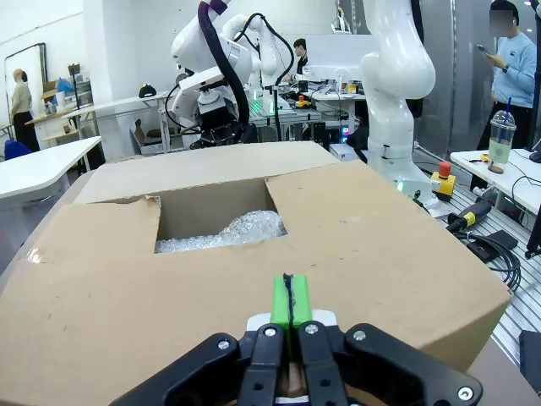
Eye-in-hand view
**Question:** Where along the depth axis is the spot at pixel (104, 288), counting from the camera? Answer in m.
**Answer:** 0.176 m

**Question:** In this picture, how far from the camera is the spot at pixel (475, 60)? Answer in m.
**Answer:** 2.268 m

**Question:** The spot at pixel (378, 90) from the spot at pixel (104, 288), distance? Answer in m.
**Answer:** 0.655 m

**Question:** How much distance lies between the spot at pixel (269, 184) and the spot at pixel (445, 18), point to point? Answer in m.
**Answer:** 3.457 m

